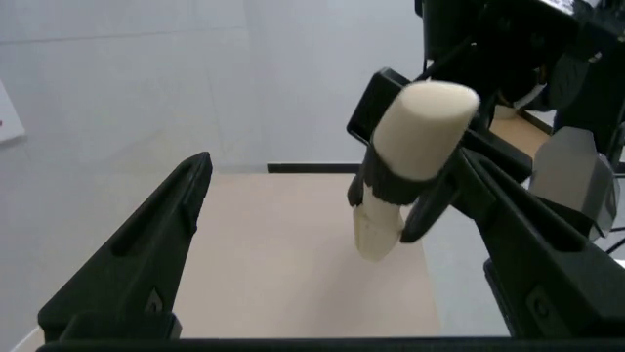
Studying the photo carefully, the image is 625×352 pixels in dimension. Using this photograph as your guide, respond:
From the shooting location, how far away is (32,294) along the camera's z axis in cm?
45.7

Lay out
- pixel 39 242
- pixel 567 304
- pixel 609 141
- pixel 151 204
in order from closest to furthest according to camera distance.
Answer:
pixel 567 304, pixel 151 204, pixel 609 141, pixel 39 242

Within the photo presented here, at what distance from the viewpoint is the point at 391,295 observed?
1.603ft

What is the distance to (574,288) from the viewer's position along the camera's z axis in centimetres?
7.0

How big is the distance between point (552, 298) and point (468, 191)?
0.047 meters

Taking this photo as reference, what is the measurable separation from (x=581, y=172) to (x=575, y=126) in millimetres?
55

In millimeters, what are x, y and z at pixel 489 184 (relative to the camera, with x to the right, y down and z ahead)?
(59, 1, 104)

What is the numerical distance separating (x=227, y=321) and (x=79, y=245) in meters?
0.290

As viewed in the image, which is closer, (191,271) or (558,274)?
(558,274)

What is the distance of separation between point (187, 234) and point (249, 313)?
42.6 cm

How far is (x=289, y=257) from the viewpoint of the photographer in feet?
1.930

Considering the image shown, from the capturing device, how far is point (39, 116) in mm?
450

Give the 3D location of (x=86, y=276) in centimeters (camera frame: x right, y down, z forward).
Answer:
(-5.1, 2.1, 7.2)

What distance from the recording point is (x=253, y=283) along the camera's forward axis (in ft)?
1.791

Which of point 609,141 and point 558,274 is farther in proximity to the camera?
point 609,141

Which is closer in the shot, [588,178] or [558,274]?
[558,274]

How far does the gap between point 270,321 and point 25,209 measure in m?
0.379

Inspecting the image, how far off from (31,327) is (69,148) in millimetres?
269

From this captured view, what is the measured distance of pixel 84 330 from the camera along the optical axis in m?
0.061

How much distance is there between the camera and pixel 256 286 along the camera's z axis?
1.765ft

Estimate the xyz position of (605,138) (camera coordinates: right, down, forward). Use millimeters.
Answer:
(333, -49, 350)

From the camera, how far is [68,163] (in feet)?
1.660

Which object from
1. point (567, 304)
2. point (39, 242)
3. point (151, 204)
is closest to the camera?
point (567, 304)
